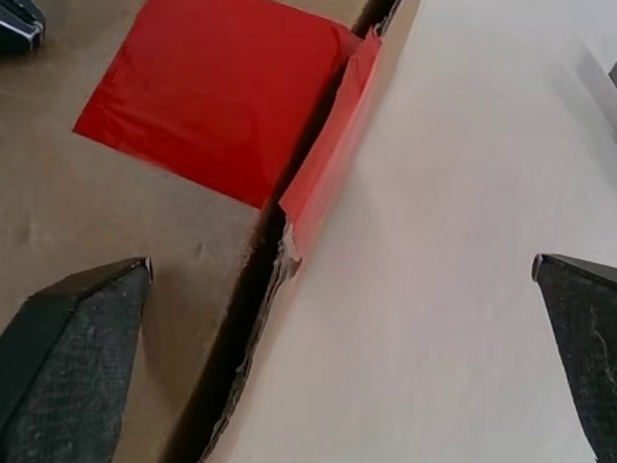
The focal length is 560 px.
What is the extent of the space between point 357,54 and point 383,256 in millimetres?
67

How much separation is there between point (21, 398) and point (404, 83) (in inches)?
5.82

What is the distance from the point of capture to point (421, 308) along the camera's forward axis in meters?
0.154

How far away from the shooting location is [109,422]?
8.1 cm

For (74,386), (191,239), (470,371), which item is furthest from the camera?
(470,371)

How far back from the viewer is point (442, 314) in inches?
6.03

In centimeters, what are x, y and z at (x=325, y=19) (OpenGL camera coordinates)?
(0.4, 4.4, -11.5)

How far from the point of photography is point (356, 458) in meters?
0.143

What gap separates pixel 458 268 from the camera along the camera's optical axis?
0.157 m

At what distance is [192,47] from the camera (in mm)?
114

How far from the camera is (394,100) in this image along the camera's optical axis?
17.6 cm

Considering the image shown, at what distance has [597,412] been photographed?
0.080m

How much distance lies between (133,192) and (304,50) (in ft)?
0.145

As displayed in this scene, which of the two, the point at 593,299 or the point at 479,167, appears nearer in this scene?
the point at 593,299

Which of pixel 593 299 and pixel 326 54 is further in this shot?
pixel 326 54

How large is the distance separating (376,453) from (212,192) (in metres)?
0.083

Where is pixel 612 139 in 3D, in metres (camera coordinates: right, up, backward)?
(0.093, 0.028, -0.167)

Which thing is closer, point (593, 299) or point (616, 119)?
point (593, 299)

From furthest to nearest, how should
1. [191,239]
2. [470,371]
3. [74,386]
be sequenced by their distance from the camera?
[470,371]
[191,239]
[74,386]

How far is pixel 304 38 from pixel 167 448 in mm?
82

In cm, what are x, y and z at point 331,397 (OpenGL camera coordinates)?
(0.6, -4.4, -14.9)

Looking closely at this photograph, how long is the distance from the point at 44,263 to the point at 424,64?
12.9 cm

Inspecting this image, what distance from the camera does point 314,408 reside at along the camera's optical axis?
5.84 inches
